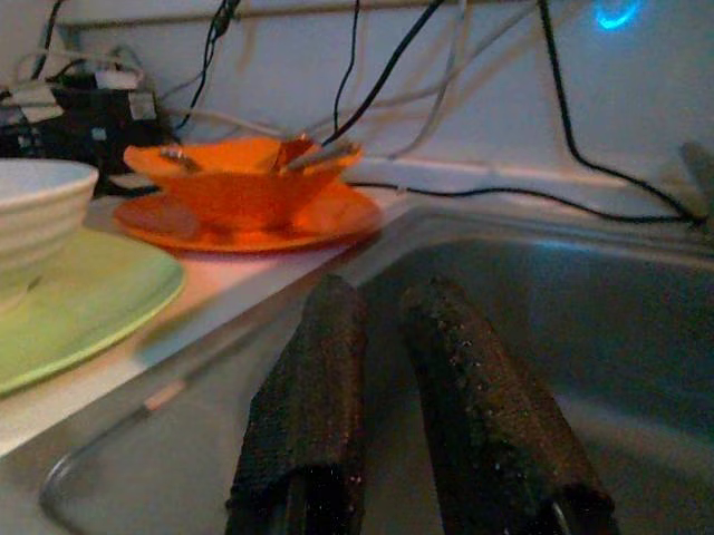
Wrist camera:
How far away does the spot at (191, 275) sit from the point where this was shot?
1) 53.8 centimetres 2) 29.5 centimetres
2
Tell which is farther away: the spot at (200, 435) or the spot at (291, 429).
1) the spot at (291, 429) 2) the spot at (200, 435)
2
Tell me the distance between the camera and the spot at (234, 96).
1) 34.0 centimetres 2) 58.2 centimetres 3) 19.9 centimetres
2
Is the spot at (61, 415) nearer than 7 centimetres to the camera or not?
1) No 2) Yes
1
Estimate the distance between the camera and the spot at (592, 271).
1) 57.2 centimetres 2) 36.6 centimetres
2
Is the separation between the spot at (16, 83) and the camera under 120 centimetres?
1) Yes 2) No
1
